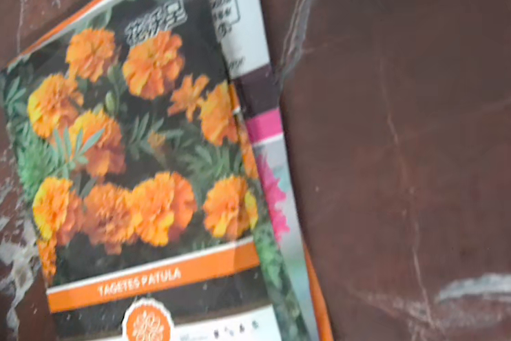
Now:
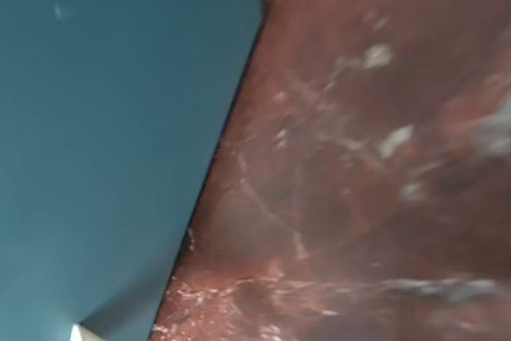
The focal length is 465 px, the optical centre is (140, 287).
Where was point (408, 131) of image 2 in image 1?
out of view
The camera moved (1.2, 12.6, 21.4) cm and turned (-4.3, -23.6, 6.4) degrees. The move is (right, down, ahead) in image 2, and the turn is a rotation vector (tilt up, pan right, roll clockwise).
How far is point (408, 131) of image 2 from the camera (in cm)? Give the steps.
Match in image 1: out of view, so can't triangulate
Depth ≈ 9.2 cm
